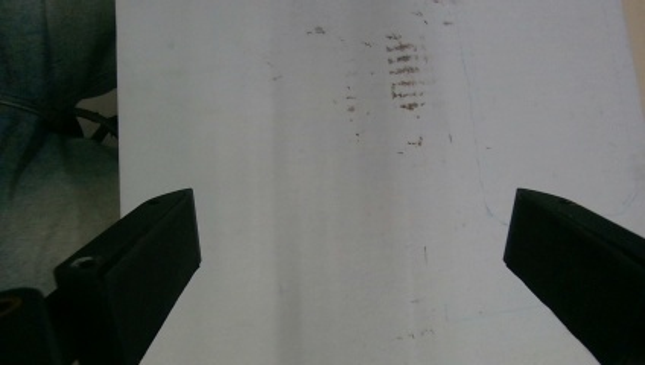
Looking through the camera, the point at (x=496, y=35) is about 32.1cm away.
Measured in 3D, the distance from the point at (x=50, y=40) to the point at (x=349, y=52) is 34.7cm.
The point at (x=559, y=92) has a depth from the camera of 32.8cm.
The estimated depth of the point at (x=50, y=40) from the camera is 37.4cm.
